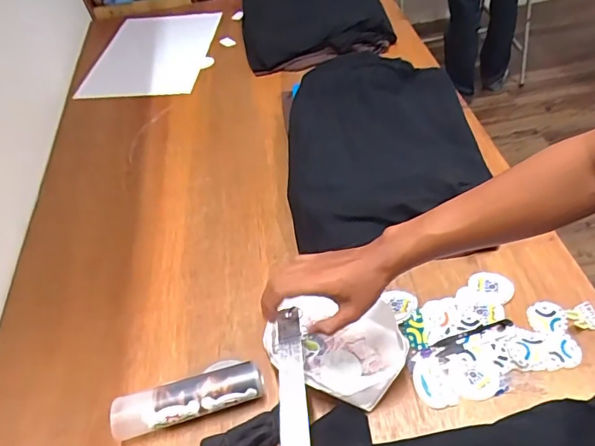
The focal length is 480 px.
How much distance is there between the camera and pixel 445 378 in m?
0.61

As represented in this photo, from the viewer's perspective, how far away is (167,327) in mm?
749

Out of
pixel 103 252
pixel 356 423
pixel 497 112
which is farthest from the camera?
pixel 497 112

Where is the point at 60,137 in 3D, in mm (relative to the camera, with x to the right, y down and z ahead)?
(-526, -192, 1123)

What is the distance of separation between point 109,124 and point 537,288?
93.7 centimetres

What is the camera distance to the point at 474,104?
2.29 metres

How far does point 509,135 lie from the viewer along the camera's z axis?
2103 mm

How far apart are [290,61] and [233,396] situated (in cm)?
83.3

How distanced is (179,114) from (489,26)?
178.2cm

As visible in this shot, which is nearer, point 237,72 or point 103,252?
point 103,252

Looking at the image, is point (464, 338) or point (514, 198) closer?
point (514, 198)

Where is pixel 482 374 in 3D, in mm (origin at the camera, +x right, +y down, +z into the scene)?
(246, 202, 611)

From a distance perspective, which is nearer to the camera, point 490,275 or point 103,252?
point 490,275

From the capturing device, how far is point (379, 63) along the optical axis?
3.304ft

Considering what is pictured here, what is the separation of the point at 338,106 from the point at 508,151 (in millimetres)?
1385

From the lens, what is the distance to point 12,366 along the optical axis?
715mm

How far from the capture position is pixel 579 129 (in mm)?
2137

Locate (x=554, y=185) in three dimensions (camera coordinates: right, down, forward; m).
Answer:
(0.245, -0.036, 0.434)

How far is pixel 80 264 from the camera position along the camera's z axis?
829 millimetres

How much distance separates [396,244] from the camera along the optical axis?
1.724ft

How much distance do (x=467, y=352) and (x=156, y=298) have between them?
47.5 cm

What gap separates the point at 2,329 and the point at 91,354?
17.0cm

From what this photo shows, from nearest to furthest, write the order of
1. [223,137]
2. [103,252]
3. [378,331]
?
[378,331], [103,252], [223,137]
